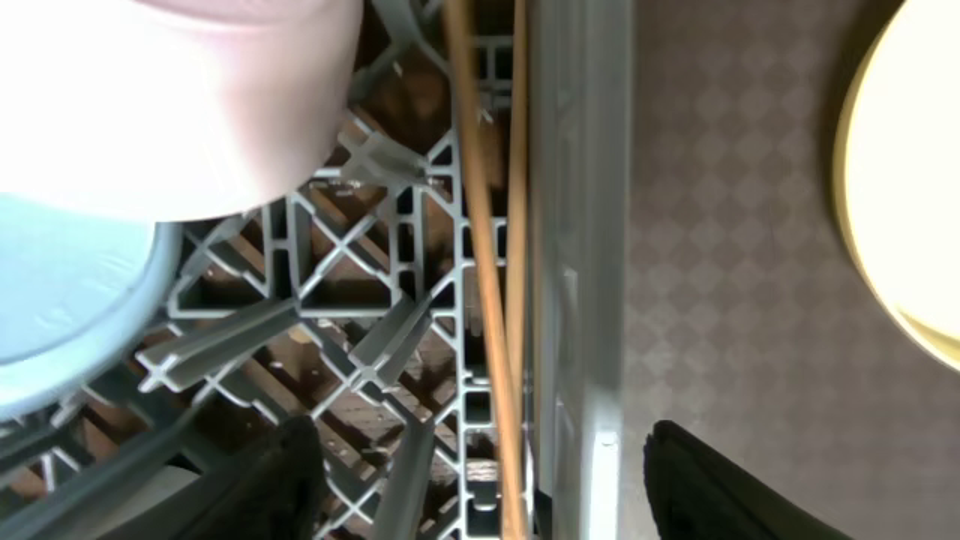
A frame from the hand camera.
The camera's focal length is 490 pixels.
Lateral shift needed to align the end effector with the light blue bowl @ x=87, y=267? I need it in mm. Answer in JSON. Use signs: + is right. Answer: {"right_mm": -105}
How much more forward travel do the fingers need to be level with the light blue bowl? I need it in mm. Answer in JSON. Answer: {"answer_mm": 45}
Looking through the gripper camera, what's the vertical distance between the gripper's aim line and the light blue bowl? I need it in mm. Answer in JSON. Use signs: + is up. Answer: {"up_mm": 16}
